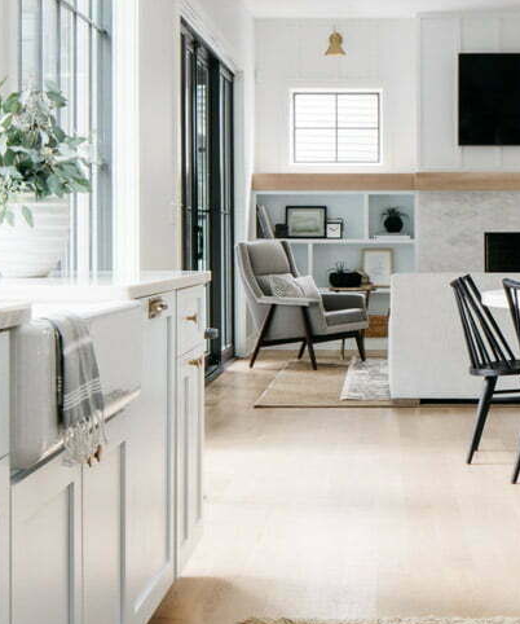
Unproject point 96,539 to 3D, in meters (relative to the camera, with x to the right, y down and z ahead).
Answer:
(-0.29, 0.41, 2.31)

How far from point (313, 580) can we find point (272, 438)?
2322 mm

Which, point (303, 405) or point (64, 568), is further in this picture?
point (303, 405)

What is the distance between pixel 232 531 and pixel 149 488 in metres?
1.31

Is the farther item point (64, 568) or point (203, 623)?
point (203, 623)

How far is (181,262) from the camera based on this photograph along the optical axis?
6.45 m

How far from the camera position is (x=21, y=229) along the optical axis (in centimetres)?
263

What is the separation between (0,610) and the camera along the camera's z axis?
1736mm

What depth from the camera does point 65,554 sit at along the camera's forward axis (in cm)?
209

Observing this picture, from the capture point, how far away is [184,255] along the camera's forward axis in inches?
266

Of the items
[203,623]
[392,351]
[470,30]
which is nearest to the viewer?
[203,623]

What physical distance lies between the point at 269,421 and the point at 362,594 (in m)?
2.97

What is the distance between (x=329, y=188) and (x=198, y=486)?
6540 millimetres

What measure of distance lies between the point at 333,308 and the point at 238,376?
1138mm

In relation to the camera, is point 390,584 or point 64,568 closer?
point 64,568

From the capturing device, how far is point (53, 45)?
396 centimetres

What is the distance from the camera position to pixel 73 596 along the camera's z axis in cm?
214

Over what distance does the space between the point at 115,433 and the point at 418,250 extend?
732 centimetres

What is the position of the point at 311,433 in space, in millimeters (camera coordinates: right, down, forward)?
(254, 578, 5972)

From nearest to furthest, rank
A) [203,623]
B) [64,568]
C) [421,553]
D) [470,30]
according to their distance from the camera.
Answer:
[64,568] → [203,623] → [421,553] → [470,30]

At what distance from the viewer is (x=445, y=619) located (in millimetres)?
3131

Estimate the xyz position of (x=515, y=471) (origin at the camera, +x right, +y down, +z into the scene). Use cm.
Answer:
(101, 63, 479)

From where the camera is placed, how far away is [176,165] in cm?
599
